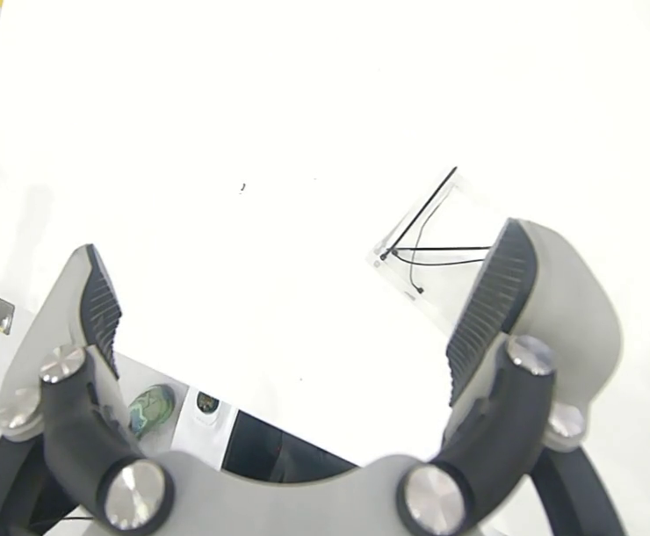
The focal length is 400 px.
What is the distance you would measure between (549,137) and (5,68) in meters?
0.69

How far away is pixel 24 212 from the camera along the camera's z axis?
486mm

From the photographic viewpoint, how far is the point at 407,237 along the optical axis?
331 mm

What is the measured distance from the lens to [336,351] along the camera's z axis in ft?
1.16

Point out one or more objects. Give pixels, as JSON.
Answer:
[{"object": "thin black zip tie", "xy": [429, 200]}]

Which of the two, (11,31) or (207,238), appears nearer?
(207,238)

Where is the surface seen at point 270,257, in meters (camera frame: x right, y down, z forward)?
(-0.053, -0.013, 0.371)

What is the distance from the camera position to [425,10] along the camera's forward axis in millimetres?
316

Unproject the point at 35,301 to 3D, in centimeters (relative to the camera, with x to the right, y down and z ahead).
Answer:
(-37.7, 4.2, 48.1)

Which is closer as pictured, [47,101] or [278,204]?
[278,204]

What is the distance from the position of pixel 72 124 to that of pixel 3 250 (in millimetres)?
205

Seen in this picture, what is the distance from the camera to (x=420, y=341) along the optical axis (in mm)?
331

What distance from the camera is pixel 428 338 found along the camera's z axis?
1.080 feet

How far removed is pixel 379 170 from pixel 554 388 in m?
0.28

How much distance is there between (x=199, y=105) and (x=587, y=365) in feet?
1.33

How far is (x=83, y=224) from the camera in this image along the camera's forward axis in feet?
1.48

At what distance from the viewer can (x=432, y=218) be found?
32.3 centimetres

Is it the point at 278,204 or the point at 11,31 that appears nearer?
the point at 278,204
